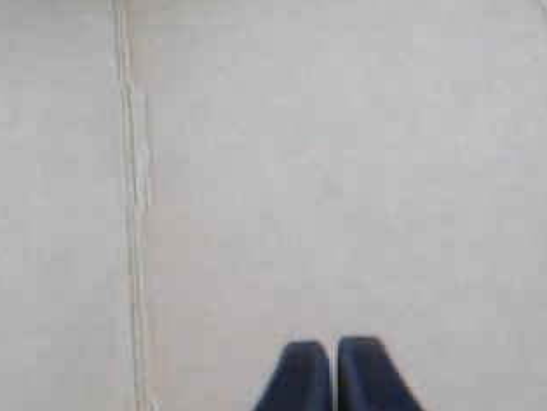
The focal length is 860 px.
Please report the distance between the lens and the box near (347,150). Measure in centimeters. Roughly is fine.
About 31 centimeters.
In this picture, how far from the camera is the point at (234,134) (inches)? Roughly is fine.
Depth: 13 inches.
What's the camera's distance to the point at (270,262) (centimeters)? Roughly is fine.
29 centimeters from the camera.
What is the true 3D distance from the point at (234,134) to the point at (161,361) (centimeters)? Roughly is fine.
~9 centimeters
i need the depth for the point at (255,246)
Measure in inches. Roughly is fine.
The depth is 12 inches.
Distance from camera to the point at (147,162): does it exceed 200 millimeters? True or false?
True.
